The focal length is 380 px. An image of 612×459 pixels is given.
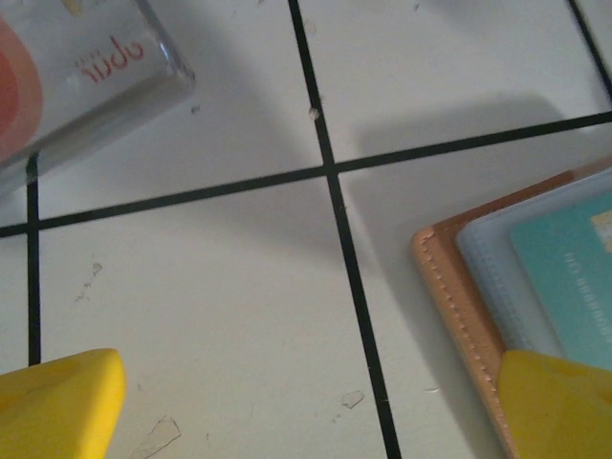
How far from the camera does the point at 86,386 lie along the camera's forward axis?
7.9 cm

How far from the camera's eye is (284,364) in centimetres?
11.0

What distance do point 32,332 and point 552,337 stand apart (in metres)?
0.151

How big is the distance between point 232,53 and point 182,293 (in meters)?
0.087

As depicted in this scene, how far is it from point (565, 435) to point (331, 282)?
0.065m

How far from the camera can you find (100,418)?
3.35 inches

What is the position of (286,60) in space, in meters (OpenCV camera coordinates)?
(-0.006, -0.061, 0.135)

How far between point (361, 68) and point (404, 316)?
0.086 metres

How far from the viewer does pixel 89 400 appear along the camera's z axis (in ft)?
0.264

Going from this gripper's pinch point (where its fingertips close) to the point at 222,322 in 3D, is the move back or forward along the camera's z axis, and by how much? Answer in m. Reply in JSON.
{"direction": "forward", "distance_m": 0.020}

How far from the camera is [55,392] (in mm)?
70

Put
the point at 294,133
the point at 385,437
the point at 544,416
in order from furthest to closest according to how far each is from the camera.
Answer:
1. the point at 294,133
2. the point at 385,437
3. the point at 544,416

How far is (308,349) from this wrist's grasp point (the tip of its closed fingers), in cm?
1.7

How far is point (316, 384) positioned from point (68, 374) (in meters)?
0.063

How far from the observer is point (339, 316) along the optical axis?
0.113m

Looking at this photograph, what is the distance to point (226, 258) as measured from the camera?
0.118m

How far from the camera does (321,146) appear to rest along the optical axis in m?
0.126

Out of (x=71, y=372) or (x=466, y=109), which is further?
(x=466, y=109)

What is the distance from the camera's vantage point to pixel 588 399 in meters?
0.067

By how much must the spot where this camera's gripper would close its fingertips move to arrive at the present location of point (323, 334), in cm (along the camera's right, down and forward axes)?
(0.4, -0.4, 1.8)

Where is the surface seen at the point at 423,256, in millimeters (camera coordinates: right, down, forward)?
(36, 8, 113)

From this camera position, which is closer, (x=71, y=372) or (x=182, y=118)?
(x=71, y=372)

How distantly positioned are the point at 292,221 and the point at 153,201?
4.6 centimetres

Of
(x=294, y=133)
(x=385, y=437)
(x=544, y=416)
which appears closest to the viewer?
(x=544, y=416)

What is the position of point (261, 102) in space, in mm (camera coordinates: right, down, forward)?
(-15, -45, 131)

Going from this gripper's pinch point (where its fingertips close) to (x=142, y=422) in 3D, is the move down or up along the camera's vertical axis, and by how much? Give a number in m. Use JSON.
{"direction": "down", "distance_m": 0.021}

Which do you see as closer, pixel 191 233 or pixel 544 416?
pixel 544 416
